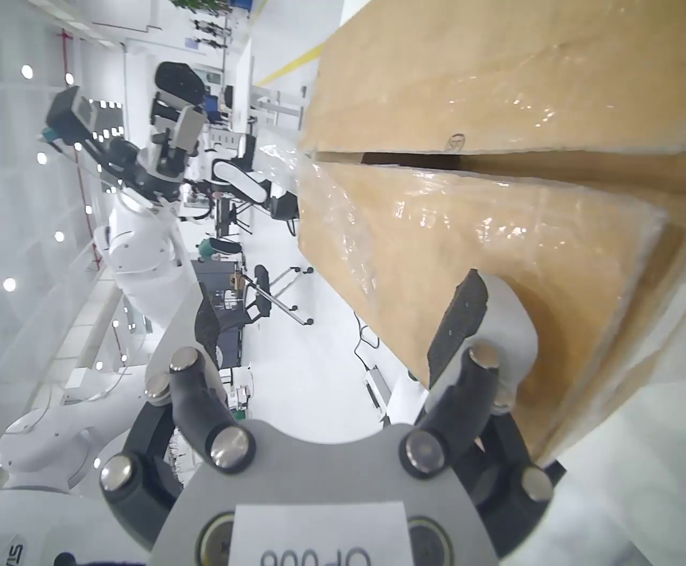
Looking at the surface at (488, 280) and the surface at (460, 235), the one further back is the surface at (460, 235).
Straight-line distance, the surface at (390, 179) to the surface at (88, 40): 347.6in.
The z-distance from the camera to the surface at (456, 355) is 3.0in.
